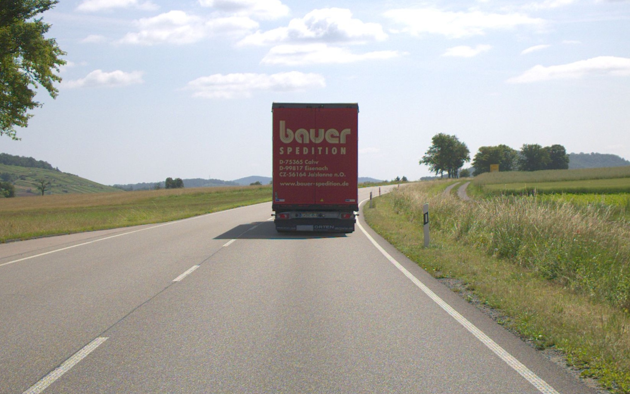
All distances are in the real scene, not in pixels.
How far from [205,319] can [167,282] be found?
17.6 ft

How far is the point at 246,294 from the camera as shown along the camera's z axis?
1852 centimetres

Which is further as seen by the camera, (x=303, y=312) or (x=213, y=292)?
(x=213, y=292)

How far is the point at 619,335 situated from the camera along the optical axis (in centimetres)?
1338

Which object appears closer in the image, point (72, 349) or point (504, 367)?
point (504, 367)

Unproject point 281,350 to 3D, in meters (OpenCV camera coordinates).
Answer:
(-0.31, 1.41, 12.25)

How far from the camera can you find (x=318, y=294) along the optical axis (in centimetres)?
1862

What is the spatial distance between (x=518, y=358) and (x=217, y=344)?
291 cm

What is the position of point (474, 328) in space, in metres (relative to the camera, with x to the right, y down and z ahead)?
(1.72, 1.41, 14.23)

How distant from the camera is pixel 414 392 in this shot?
994cm

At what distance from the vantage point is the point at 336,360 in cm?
1165

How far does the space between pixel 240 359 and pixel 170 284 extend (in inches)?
348

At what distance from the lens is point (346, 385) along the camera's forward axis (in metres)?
10.2

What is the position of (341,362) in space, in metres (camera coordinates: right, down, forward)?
(0.23, 1.42, 11.47)

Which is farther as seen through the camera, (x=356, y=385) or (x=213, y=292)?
(x=213, y=292)

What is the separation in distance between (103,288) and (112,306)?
9.14 ft

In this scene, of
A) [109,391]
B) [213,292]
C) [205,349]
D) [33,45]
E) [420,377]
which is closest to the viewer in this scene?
[109,391]

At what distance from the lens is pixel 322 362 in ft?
37.6

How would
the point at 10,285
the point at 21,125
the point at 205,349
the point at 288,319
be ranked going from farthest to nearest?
the point at 21,125, the point at 10,285, the point at 288,319, the point at 205,349

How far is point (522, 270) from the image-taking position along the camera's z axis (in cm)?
2414

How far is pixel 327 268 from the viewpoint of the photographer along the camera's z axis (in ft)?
79.4

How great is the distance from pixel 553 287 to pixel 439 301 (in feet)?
9.95

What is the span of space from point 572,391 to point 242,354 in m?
3.25
